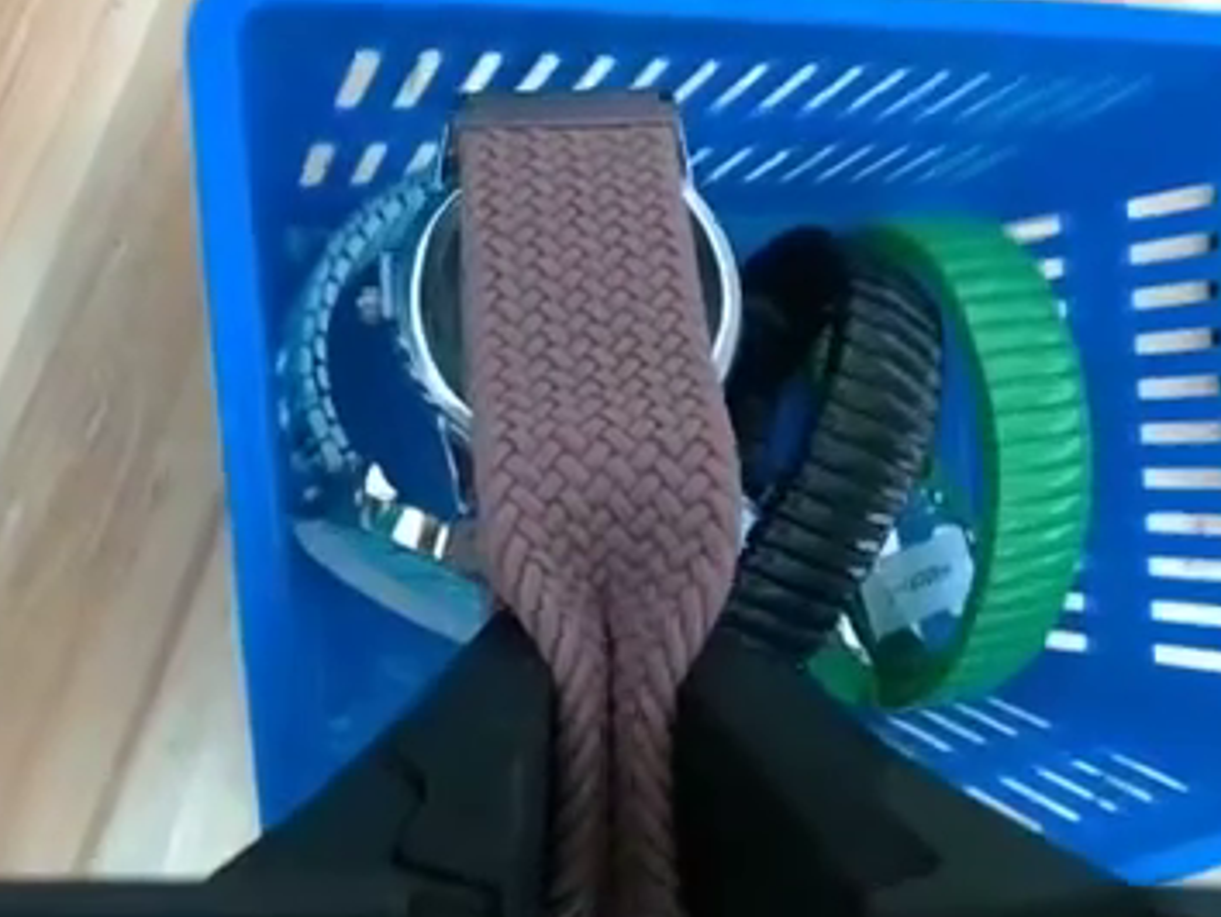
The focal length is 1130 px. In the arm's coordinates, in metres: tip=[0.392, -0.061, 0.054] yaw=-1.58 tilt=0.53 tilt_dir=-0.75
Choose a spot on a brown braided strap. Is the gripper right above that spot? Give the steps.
Brown braided strap: at (581, 394)
Spot straight below the gripper: (407, 597)
Error right in the image ~ -0.009 m (measured in the arm's xy plane; from this camera angle, the point appears right of the landing spot)
Error up in the image ~ 0.024 m
Image right, in the arm's axes = (cos(yaw), sin(yaw)) = (cos(-1.58), sin(-1.58)) = (-0.009, -1.000)
Image up, in the arm's axes = (-sin(yaw), cos(yaw)) = (1.000, -0.009)
Move = error right * image right + error up * image up = -0.009 * (-0.009, -1.000) + 0.024 * (1.000, -0.009) = (0.024, 0.009) m
Goal = tip + move = (0.392, -0.061) + (0.024, 0.009) = (0.416, -0.052) m
Length of the move = sqrt(0.024**2 + 0.009**2) = 0.026 m
Lined up (within 0.02 m)? 0.026 >= 0.02, so no
